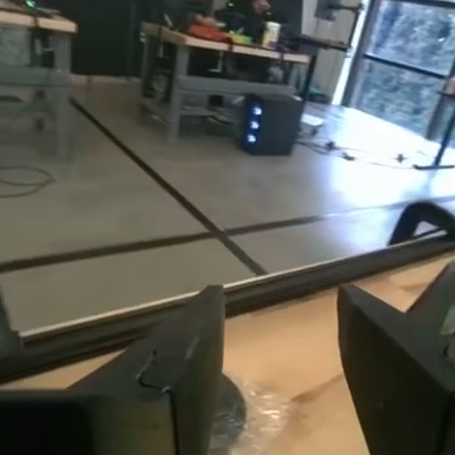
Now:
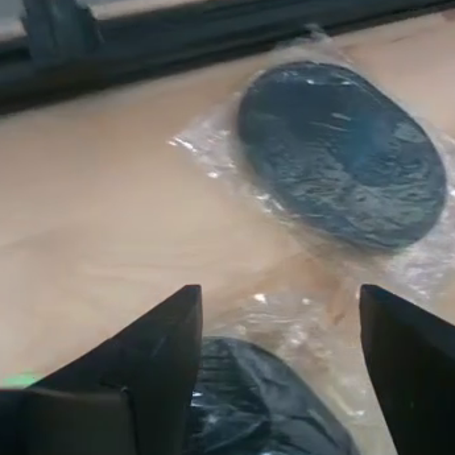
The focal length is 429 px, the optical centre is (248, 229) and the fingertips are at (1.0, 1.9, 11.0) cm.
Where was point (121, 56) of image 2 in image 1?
[33, 355]
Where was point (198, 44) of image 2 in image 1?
[84, 344]
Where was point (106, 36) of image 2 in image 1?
[26, 344]
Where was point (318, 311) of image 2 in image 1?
out of view
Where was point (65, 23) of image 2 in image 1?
[1, 340]
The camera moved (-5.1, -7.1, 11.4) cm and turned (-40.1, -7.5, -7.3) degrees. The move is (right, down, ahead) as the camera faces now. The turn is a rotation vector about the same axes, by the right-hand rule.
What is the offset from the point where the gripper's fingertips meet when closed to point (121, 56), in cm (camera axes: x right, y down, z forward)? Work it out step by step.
Match in image 1: (33, 355)
Lens distortion: too large to triangulate
Estimated depth ≈ 16.9 cm
Right of the camera = (x - centre x) × depth / focal length = (121 - 248) × 16.9 / 429 = -5.0 cm
Down from the camera = (y - centre y) × depth / focal length = (56 - 229) × 16.9 / 429 = -6.8 cm
Offset = (right, down, depth) - fingertips = (-5.0, -6.8, 16.9) - (1.0, 1.9, 11.0) = (-6.0, -8.7, 5.9) cm
Between the fingers? no
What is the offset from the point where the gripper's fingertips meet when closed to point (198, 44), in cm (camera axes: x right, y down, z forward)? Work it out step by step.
Match in image 1: (84, 344)
Lens distortion: small
Without the rotation = (84, 344) rotated by (40.1, 7.5, 7.3) degrees = (144, 10)
Shift in x = 144 - 198 = -54 px
Pixels from centre = 144 - 248 = -104 px
Depth = (focal length × move right - pixels from centre × move ahead) / shift = (429 × (-5.1) - (-104) × 11.4) / (-54) = (-2187.9 - (-1185.6)) / (-54) = -1002.3 / (-54) = 18.6 cm
Right of the camera = (x - centre x) × depth / focal length = (198 - 248) × 18.6 / 429 = -2.2 cm
Down from the camera = (y - centre y) × depth / focal length = (44 - 229) × 18.6 / 429 = -8.0 cm
Offset = (right, down, depth) - fingertips = (-2.2, -8.0, 18.6) - (1.0, 1.9, 11.0) = (-3.2, -9.9, 7.6) cm
Between the fingers? no
